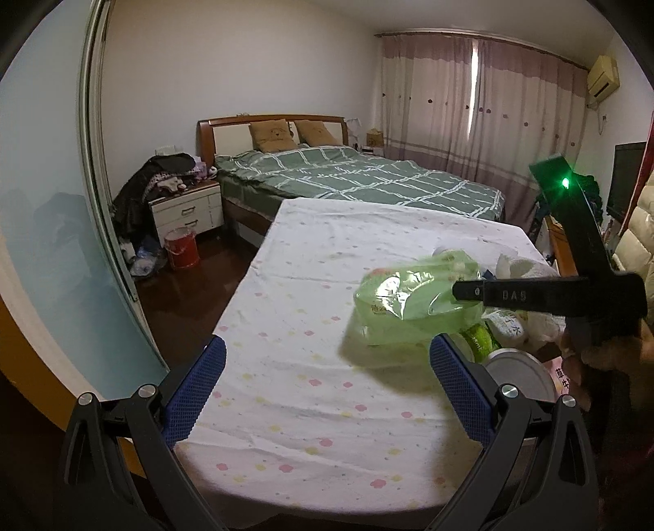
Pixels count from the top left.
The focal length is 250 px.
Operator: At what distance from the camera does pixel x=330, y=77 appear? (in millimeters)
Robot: Approximately 2520 millimeters.
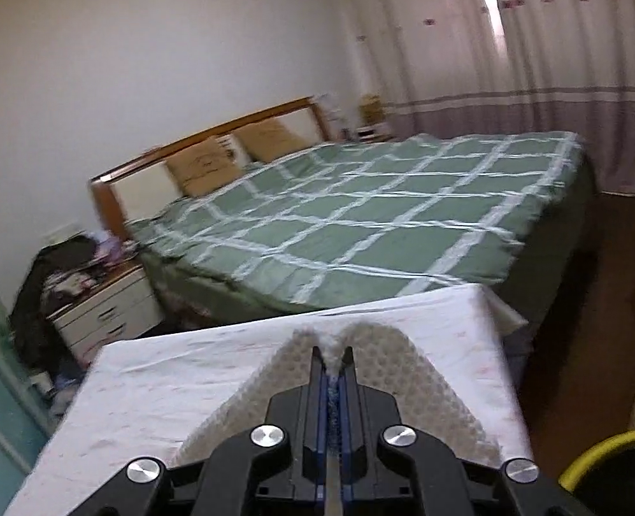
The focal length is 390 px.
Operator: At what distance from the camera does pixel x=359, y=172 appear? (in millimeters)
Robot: Approximately 2116 millimeters.
